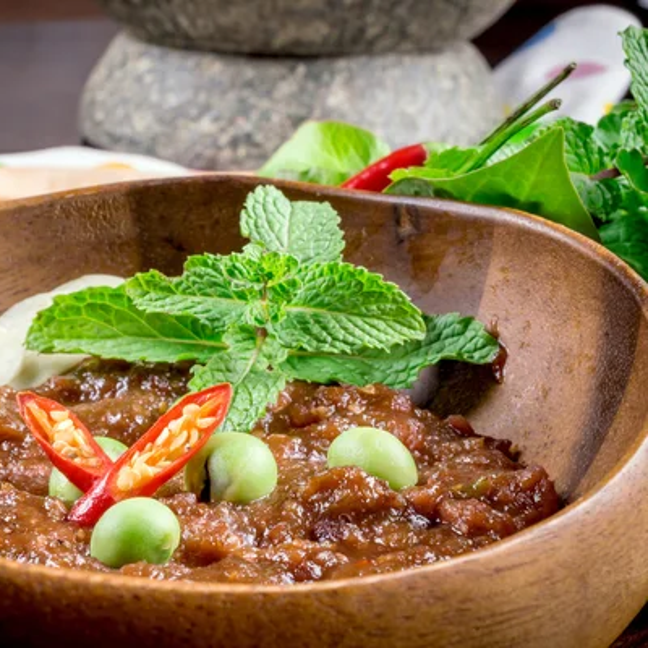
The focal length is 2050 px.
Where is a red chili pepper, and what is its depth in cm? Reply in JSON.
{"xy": [157, 452], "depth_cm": 27.9}
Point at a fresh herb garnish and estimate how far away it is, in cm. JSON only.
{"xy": [264, 316], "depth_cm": 31.1}
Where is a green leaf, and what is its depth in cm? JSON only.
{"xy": [400, 357], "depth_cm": 31.6}
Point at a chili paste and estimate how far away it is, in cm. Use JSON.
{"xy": [211, 535], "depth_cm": 26.3}
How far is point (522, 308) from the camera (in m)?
0.314
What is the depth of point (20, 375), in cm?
32.3
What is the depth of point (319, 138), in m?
0.412
